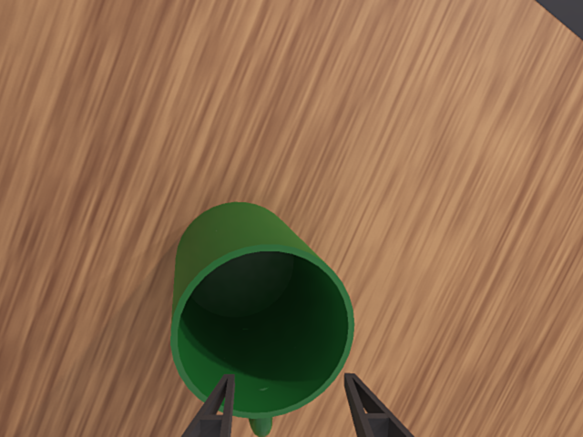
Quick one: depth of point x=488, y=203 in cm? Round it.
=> 35 cm
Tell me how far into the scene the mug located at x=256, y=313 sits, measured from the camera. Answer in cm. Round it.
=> 32 cm
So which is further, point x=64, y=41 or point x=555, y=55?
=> Point x=555, y=55
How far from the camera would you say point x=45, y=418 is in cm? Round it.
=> 31 cm
